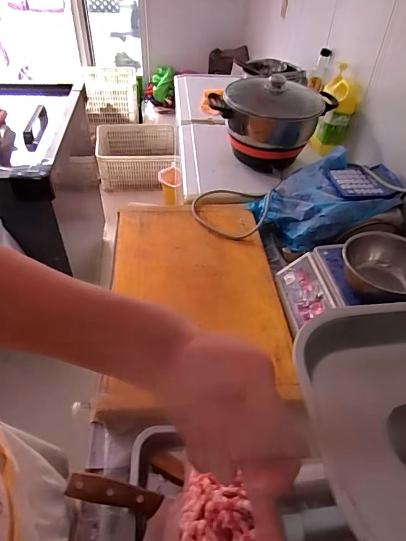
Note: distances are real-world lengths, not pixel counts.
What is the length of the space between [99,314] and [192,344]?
0.088 m

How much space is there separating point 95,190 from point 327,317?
8.244 ft

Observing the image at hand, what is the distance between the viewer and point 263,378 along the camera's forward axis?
27.9cm

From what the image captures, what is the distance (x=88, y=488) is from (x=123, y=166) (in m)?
2.353

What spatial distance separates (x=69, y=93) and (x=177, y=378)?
70.51 inches

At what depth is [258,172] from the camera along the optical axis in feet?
4.156

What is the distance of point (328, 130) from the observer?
1301mm

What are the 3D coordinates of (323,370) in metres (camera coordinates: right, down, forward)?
(0.095, 0.079, 0.301)

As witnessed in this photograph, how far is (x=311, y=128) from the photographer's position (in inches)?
44.77

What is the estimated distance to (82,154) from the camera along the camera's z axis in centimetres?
258.7

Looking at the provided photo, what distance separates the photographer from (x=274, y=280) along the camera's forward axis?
0.902m

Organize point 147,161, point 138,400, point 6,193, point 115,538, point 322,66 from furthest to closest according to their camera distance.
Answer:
1. point 147,161
2. point 322,66
3. point 6,193
4. point 138,400
5. point 115,538

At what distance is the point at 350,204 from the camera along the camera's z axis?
2.941 ft

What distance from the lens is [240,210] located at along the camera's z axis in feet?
3.524

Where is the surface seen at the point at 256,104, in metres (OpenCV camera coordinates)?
(0.157, -0.490, 1.144)

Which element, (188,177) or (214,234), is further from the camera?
(188,177)

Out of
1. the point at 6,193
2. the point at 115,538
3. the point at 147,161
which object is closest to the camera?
the point at 115,538

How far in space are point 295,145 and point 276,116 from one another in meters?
0.110

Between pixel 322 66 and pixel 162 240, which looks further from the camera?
pixel 322 66

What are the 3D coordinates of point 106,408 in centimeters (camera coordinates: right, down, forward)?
(-15.8, 22.6, 62.3)

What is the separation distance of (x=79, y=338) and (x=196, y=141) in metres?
1.302

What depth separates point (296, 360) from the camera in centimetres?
29.3
